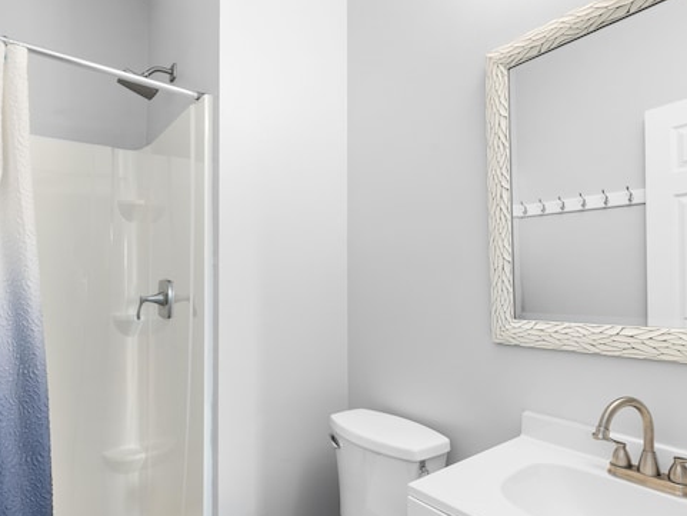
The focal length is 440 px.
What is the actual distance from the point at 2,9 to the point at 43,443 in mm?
1876

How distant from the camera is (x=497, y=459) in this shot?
0.94m

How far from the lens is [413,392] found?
1.38 metres

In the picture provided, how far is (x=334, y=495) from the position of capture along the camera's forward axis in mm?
1607

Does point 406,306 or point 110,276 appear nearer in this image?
point 406,306

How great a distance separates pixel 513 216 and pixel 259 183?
0.80 meters

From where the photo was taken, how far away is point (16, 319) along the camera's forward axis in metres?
1.09

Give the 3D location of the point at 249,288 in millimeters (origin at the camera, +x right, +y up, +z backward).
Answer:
(-308, -100, -1425)

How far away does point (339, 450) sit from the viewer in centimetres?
132

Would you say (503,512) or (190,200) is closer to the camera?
(503,512)

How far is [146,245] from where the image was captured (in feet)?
6.30

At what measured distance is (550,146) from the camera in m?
1.08

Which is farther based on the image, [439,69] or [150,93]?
[150,93]

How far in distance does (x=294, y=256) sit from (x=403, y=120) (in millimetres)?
581

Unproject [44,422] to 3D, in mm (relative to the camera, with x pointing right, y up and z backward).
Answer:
(-782, -431, -1116)

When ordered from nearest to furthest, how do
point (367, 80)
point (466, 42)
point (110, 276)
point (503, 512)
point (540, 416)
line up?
point (503, 512), point (540, 416), point (466, 42), point (367, 80), point (110, 276)

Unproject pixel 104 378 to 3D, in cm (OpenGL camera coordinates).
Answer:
(-107, -54, -193)

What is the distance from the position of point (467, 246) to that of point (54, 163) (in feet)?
5.68

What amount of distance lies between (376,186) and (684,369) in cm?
101

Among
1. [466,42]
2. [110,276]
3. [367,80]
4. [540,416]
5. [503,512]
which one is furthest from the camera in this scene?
[110,276]

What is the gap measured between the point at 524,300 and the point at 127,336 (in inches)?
68.0

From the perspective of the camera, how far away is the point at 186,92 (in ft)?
4.63

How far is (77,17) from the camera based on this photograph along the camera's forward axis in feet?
6.88
